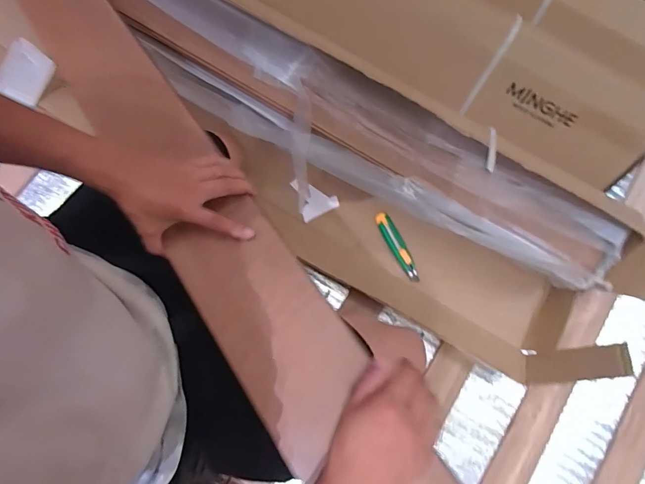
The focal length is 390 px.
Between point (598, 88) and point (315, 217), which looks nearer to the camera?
point (598, 88)

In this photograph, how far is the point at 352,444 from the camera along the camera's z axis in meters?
0.358

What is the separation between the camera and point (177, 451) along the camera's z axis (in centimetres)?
48.9

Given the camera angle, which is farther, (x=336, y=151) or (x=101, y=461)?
(x=336, y=151)

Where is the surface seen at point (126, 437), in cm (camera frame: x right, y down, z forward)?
(-17.5, 17.5, 34.8)

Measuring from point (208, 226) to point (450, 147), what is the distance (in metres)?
0.471

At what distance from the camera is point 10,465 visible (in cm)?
21.3

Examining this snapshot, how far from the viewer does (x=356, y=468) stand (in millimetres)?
347

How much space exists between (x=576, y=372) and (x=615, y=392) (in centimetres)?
21.6

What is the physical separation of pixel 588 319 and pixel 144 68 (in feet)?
3.291

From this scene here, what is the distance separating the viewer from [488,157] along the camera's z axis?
671 mm

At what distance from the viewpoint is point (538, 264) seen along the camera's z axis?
2.245 feet

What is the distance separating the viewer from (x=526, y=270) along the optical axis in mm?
818

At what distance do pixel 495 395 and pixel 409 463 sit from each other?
1.825ft

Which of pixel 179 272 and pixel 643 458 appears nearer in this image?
pixel 179 272

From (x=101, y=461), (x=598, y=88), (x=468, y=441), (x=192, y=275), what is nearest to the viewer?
(x=101, y=461)

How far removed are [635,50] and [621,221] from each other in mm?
362

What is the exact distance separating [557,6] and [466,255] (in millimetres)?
527

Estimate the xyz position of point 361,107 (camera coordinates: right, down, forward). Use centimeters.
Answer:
(7.6, -25.9, 75.3)

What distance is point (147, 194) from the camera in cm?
46.4

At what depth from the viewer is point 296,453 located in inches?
16.44

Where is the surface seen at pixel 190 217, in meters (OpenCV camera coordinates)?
(-0.163, -0.030, 0.480)

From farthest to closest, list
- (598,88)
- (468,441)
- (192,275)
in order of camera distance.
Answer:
1. (468,441)
2. (598,88)
3. (192,275)
